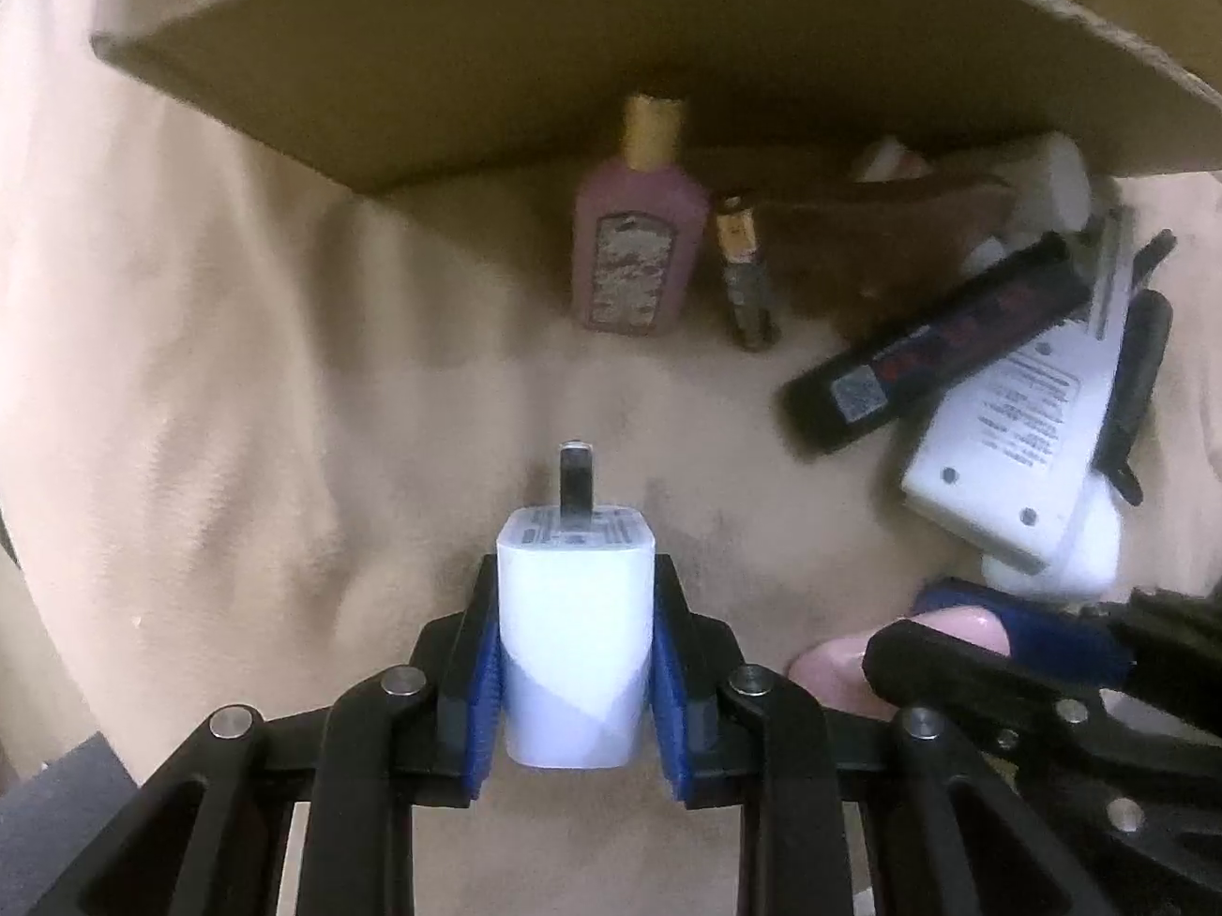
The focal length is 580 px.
distance from camera to the white charger @ x=573, y=562, in millimetres? Roughly is fine.
The scene depth at the white charger @ x=573, y=562 is 88mm.
distance from camera to the pink bottle @ x=641, y=215, in millimetres? Roughly is fine.
The scene depth at the pink bottle @ x=641, y=215 is 104mm.
What is the true 3D distance from the white charger @ x=573, y=562 to the pink bottle @ x=641, y=215, in millimetres? Roughly is fine.
The distance of the white charger @ x=573, y=562 from the pink bottle @ x=641, y=215 is about 64mm.
how wide would u say the white charger @ x=573, y=562 is
Report lengths in millimetres. Roughly is fine.
The true width of the white charger @ x=573, y=562 is 25mm.
